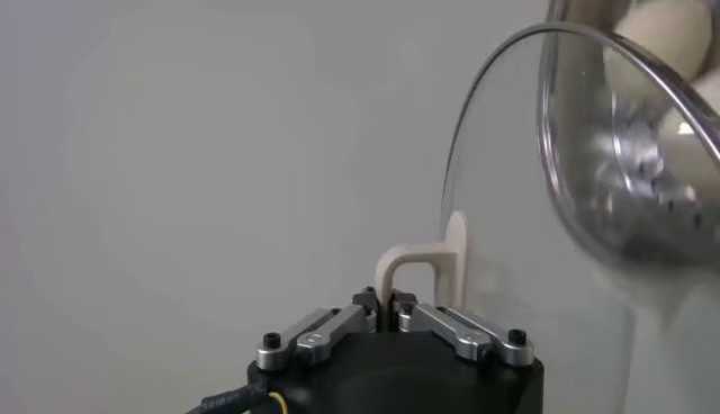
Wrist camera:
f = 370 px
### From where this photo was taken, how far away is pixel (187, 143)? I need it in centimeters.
54.3cm.

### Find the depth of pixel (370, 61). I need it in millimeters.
510mm.

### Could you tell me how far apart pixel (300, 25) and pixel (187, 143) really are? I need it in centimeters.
23.7cm.

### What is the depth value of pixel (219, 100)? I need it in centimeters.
53.0cm.

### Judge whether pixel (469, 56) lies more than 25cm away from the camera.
Yes.

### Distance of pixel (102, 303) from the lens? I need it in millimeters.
594mm.

